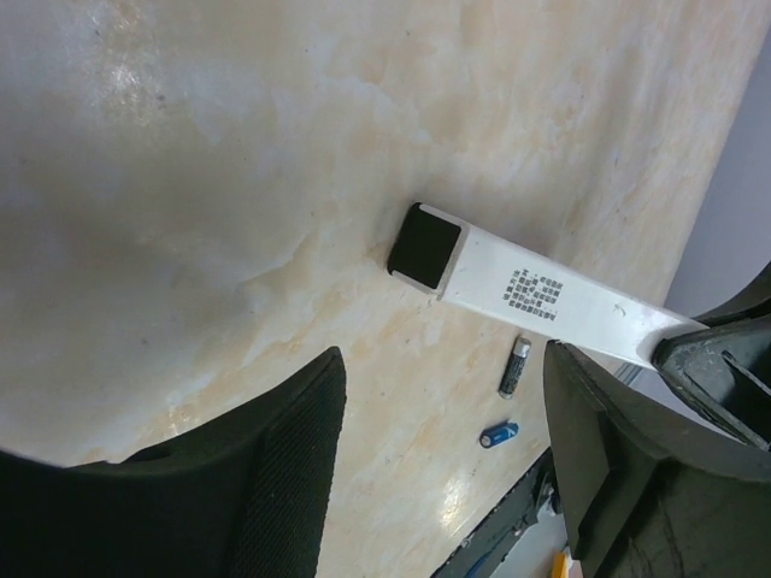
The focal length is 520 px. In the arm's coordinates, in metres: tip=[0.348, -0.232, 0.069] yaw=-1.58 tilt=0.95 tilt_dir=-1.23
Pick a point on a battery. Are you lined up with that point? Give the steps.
Battery: at (501, 432)
Spot straight below the gripper: (327, 292)
Offset right in the picture ≈ 0.131 m
Offset up in the picture ≈ -0.190 m
Picture right, in the arm's axes = (cos(yaw), sin(yaw)) = (cos(-1.58), sin(-1.58)) = (-0.009, -1.000)
Picture up, in the arm's axes = (-sin(yaw), cos(yaw)) = (1.000, -0.009)
Move = offset right * picture right + offset up * picture up = 0.131 * (-0.009, -1.000) + (-0.190) * (1.000, -0.009) = (-0.191, -0.129) m
New position = tip + move = (0.348, -0.232) + (-0.191, -0.129) = (0.157, -0.361) m
Length of the move = sqrt((-0.191)^2 + (-0.129)^2) = 0.230 m
Lined up (within 0.02 m)? 0.230 >= 0.02, so no
